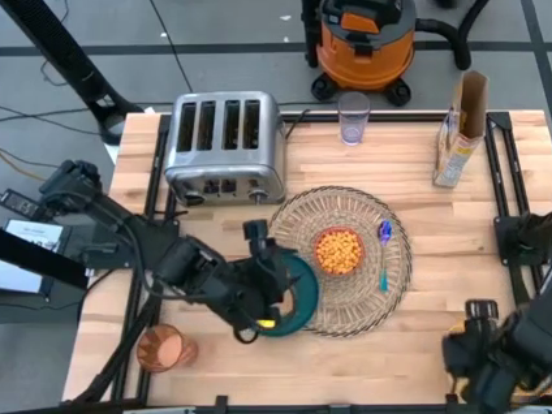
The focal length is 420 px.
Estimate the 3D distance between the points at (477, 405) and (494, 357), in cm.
7.0
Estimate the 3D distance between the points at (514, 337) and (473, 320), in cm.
18.7
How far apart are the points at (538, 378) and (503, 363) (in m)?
0.05
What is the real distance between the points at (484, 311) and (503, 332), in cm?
16.9
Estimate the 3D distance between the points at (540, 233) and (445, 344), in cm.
34.9
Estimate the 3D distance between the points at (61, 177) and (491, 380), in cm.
72.2
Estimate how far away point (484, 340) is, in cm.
65.8
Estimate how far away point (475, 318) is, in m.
0.72
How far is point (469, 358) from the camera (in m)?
0.66
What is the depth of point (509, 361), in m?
0.57
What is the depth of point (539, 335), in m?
0.54
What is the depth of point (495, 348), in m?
0.57
